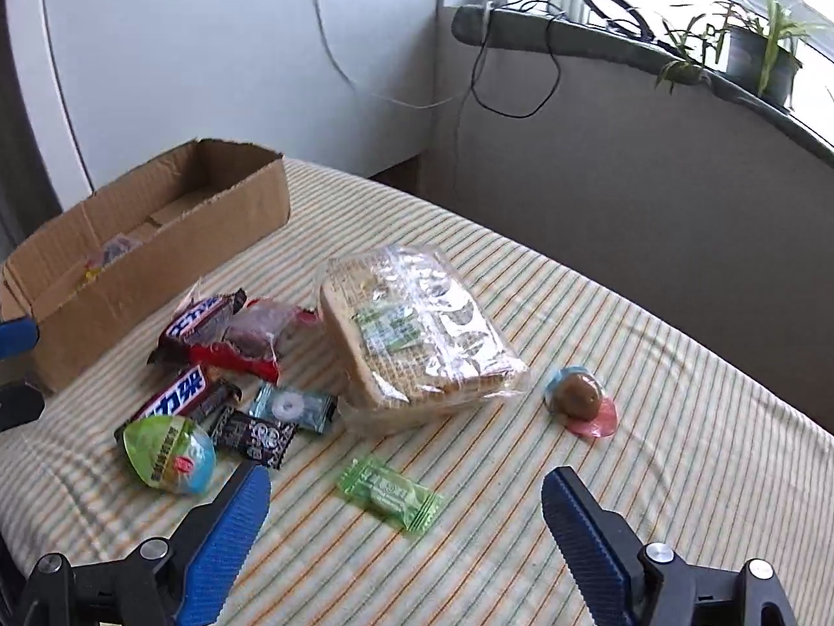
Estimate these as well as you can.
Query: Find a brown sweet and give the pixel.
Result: <582, 392>
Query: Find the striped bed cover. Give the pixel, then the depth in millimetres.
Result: <661, 472>, 189 millimetres
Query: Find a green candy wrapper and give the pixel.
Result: <390, 498>
